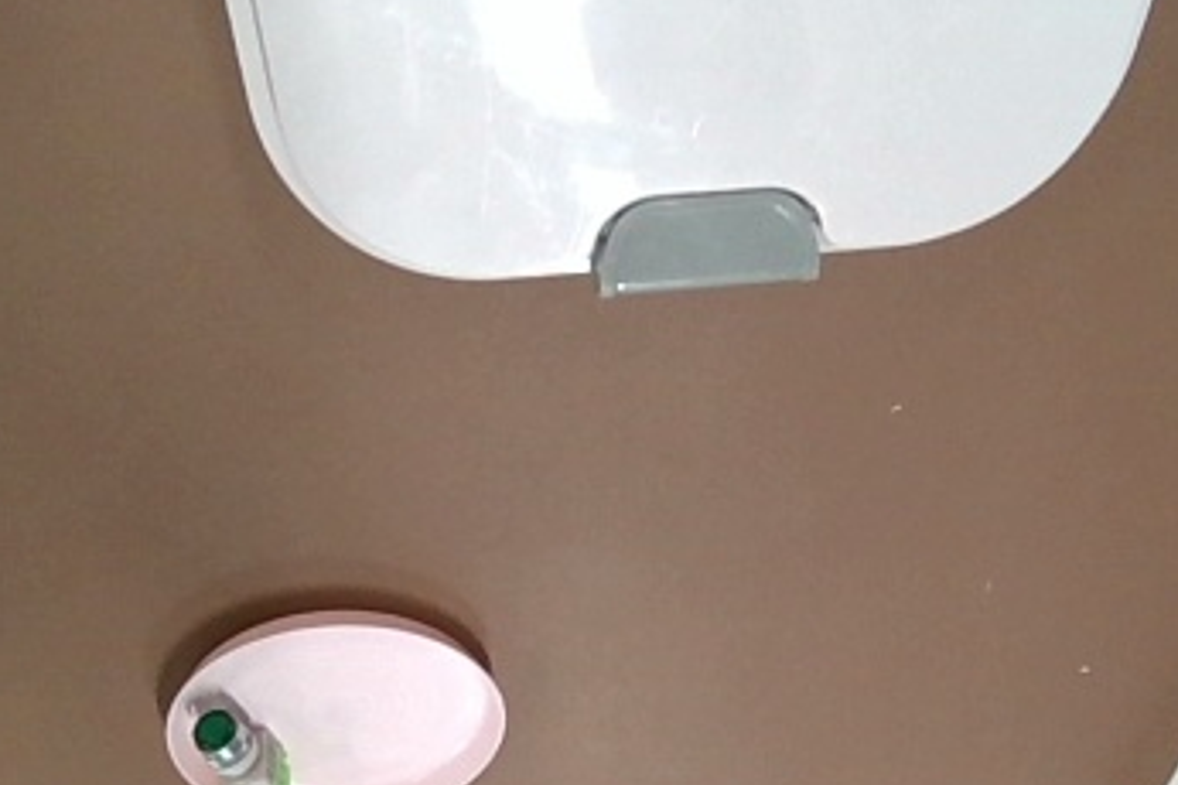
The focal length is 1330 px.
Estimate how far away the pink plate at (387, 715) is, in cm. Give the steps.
Actual size ≈ 18.3 cm
Edge pixels: (165, 718), (503, 718)
Size in pixels = 503 − 165 = 338 px
Distance = focal length × actual size ÷ size in pixels = 1330 × 18.3 ÷ 338 = 72.0 cm
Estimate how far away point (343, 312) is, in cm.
54.5
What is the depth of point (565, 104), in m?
0.335
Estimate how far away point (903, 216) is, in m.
0.378
